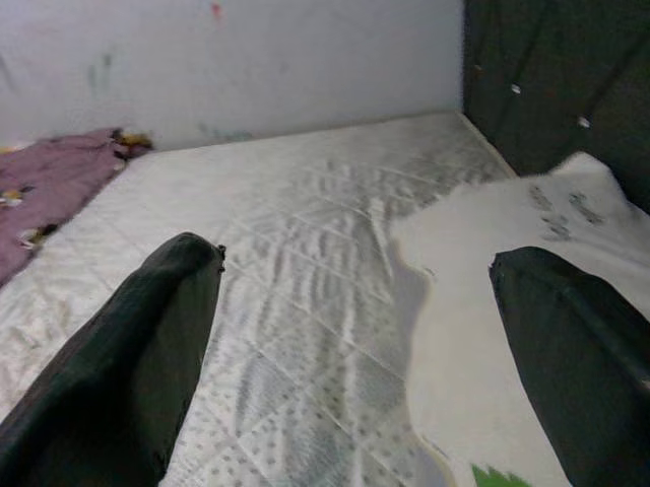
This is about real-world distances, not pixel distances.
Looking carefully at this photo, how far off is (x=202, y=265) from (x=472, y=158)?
3.273ft

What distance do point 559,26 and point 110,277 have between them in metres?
0.903

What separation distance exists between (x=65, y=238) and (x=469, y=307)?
956 mm

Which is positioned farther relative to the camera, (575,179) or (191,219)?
(191,219)

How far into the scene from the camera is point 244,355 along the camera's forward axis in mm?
578

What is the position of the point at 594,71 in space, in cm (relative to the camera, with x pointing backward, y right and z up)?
(-58.2, 37.3, 23.7)

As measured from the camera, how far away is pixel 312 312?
0.634 m

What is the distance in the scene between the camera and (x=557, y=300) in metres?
0.077

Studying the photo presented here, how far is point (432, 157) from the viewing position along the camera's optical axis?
1.033m

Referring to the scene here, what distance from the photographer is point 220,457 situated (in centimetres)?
45.7

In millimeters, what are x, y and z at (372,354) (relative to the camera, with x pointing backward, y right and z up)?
(-552, 58, -153)

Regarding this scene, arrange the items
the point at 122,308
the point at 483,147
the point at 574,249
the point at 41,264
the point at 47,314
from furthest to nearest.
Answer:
the point at 483,147 → the point at 41,264 → the point at 47,314 → the point at 574,249 → the point at 122,308

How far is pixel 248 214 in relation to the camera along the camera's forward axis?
36.66 inches

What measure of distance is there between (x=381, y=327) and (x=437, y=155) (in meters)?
0.589

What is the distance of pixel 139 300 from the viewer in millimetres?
67

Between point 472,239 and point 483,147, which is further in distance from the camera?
point 483,147

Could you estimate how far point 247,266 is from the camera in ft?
2.502

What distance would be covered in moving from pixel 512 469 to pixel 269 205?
2.489 ft

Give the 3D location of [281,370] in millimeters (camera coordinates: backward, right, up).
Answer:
(-547, -62, -173)

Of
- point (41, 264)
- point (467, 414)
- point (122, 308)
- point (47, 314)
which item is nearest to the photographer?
point (122, 308)

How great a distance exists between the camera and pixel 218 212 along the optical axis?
96.3 cm

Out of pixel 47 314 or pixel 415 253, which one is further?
pixel 47 314
